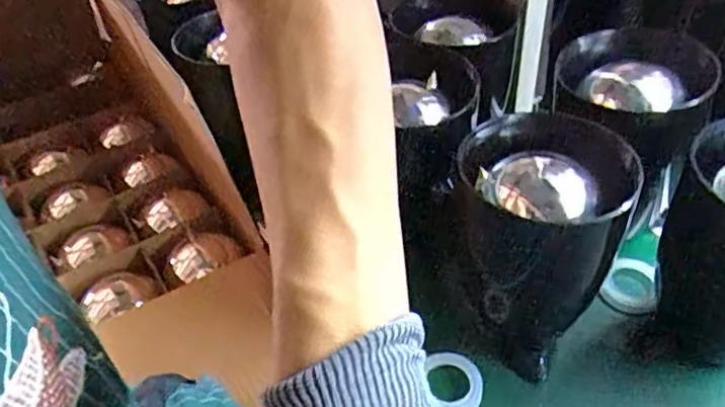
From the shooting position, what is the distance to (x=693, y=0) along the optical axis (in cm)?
63.3

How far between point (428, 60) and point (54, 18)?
2.576 ft

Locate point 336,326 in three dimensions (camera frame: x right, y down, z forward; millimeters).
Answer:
(-9, 42, 211)

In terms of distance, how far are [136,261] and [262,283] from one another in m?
0.164

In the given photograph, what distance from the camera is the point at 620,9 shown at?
0.862 m

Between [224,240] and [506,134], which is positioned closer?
[506,134]

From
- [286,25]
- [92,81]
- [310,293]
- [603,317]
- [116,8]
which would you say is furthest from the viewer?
[92,81]

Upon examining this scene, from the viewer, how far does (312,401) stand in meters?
0.201

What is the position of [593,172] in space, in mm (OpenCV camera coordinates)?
(172, -23, 458)

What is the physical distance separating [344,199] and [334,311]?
41mm

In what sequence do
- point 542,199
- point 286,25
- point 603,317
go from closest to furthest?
point 286,25, point 542,199, point 603,317

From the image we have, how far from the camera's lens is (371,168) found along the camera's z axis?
0.780 ft

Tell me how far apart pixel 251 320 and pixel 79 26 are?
685 millimetres

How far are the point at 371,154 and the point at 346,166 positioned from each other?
1.4 centimetres

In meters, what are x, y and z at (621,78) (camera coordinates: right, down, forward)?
(0.229, -0.111, 0.544)

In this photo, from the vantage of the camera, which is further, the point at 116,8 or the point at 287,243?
the point at 116,8

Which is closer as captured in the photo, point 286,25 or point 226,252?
point 286,25

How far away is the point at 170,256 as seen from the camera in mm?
755

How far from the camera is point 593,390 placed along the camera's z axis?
52.3cm

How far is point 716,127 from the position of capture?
1.577 feet

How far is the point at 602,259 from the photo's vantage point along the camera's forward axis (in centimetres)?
45.8

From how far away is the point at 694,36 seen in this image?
66.5 centimetres

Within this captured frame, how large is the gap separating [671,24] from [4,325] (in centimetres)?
67.6
